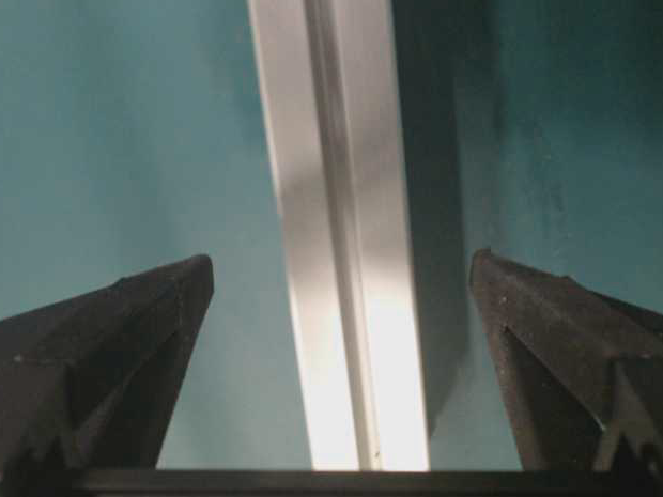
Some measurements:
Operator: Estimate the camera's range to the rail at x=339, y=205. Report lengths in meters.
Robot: Around 0.173 meters.
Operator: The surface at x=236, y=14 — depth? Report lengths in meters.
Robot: Around 0.188 meters.
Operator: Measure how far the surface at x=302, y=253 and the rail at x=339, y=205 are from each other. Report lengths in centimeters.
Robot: Around 1.5 centimeters.
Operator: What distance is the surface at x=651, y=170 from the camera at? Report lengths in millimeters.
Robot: Around 197 millimeters.
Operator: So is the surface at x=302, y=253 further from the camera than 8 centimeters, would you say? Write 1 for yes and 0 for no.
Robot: 1
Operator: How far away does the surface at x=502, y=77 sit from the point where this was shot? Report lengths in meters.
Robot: Around 0.191 meters.
